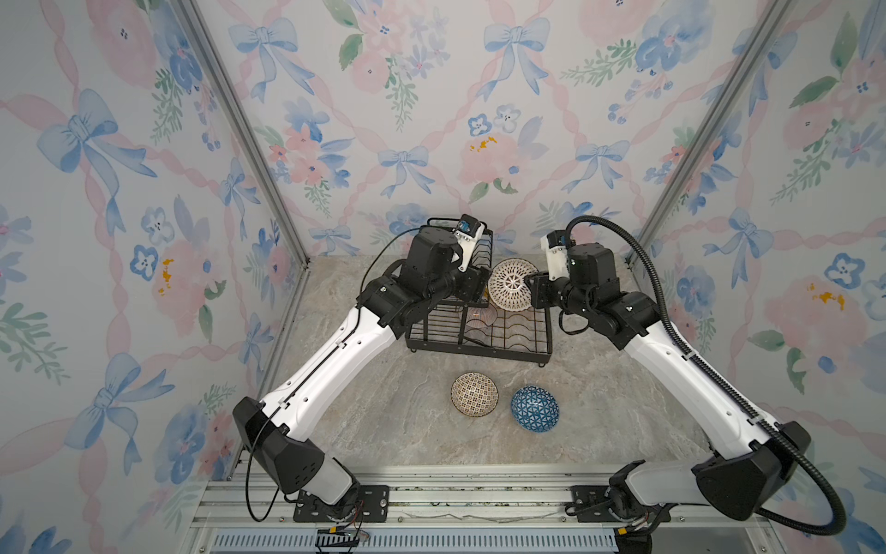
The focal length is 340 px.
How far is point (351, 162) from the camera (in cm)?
99.0
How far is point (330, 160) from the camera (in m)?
0.98
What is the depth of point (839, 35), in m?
0.62
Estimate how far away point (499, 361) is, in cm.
97.8
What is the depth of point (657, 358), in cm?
47.6
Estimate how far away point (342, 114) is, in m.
0.89
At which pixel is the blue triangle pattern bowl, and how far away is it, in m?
(534, 407), 0.883 m
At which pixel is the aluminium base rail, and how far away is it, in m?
(396, 512), 0.747 m
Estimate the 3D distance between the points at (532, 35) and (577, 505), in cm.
103.9
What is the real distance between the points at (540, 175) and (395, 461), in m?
0.87
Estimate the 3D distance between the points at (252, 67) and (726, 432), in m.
1.12
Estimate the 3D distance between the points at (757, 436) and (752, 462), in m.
0.04
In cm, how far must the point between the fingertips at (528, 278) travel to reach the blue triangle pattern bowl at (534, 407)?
35.2
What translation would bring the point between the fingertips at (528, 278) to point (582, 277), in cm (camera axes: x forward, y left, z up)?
-19.9, -4.2, -0.8
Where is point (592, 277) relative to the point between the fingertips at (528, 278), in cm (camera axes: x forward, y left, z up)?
-21.4, -5.2, -0.9
